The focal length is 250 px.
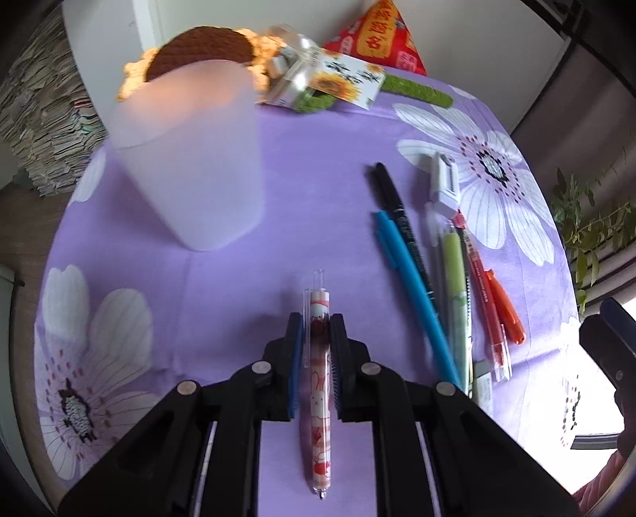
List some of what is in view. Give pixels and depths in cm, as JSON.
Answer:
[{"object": "frosted plastic cup", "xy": [191, 159], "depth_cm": 8.1}, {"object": "blue pen", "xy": [413, 294], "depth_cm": 14.2}, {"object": "bench", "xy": [223, 286], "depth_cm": 13.9}, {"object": "orange marker", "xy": [507, 310], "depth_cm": 14.1}, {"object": "red pen", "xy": [481, 286], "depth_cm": 15.3}, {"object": "green pen", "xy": [457, 271], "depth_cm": 14.6}]

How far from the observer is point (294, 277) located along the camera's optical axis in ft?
0.480

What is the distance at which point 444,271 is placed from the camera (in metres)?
0.156

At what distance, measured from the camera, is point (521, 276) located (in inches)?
6.62

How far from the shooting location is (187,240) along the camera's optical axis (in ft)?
0.442

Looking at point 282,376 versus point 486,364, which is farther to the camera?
point 486,364

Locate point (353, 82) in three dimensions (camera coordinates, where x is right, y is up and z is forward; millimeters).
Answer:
(36, 186, 206)

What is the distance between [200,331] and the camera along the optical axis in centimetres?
12.7

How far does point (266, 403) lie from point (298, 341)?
3.2cm

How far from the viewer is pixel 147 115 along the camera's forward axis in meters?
0.086

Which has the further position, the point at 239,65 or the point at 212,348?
the point at 212,348

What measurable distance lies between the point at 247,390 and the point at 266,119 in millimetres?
221

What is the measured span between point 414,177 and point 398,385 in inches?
6.98

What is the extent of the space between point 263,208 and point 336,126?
0.115m

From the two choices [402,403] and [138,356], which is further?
[138,356]

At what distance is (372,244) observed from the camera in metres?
0.161

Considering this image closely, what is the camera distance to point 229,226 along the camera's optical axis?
0.451 ft

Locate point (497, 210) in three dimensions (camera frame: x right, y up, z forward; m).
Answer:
(0.179, 0.049, 0.193)
